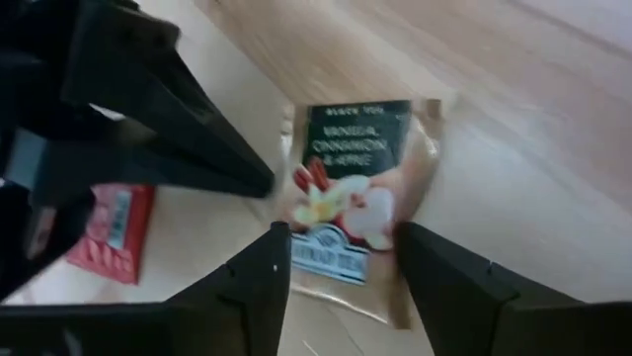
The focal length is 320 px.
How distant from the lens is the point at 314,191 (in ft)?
0.391

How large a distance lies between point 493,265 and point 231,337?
0.192 ft

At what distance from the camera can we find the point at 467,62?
0.343 feet

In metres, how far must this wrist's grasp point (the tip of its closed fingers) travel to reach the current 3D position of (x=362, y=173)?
0.022

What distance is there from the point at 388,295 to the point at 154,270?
112 mm

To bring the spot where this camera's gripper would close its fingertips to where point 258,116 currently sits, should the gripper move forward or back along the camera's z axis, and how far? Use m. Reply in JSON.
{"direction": "forward", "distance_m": 0.030}

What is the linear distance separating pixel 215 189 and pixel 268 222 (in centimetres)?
2.4

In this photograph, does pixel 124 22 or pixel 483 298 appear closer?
pixel 483 298

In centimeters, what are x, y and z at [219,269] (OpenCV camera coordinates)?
(-2.2, 2.0, 7.2)

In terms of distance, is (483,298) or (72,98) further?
(72,98)

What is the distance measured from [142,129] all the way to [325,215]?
0.074 meters

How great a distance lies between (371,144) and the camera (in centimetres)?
11.2

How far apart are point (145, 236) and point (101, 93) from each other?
0.265 ft

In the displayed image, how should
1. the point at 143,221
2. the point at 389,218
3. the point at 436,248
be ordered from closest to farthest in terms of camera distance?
1. the point at 436,248
2. the point at 389,218
3. the point at 143,221

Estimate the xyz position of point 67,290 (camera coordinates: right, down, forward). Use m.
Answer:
(-0.141, 0.062, 0.179)

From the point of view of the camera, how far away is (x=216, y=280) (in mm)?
67

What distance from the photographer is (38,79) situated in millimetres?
96

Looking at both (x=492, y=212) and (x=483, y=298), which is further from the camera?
(x=492, y=212)

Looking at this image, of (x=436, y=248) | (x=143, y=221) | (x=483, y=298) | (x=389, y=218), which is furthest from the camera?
(x=143, y=221)

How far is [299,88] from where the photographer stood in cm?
13.2

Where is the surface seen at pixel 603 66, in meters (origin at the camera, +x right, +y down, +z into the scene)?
(0.080, -0.031, 0.088)

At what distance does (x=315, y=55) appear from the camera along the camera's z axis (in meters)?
0.131

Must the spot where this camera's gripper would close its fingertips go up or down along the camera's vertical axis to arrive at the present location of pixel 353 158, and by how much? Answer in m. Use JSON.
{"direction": "up", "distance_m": 0.026}

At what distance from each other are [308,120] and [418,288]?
0.072 meters

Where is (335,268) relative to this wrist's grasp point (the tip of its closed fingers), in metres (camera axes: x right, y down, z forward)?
(-0.004, 0.012, 0.003)

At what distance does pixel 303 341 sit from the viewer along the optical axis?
0.114m

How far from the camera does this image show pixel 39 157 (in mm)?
101
